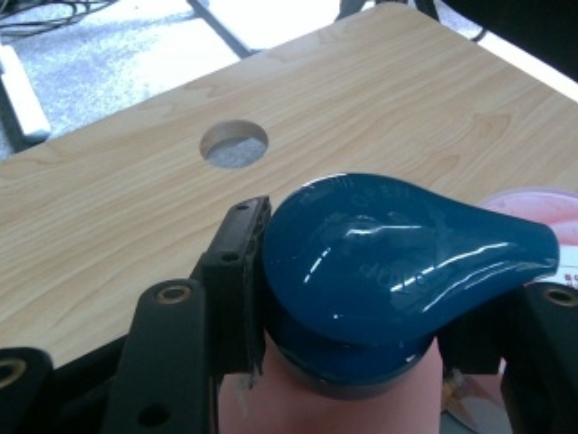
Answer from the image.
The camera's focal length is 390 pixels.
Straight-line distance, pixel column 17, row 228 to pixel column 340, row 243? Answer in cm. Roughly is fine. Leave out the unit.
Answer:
26
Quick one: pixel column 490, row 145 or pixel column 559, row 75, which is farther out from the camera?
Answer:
pixel column 559, row 75
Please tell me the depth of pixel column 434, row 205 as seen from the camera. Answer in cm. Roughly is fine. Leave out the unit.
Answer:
7
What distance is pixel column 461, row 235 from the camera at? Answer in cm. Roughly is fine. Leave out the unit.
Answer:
7
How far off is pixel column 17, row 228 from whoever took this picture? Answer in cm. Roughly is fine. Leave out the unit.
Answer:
25
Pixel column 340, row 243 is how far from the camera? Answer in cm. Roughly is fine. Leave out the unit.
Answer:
7
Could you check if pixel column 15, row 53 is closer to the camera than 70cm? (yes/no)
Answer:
no
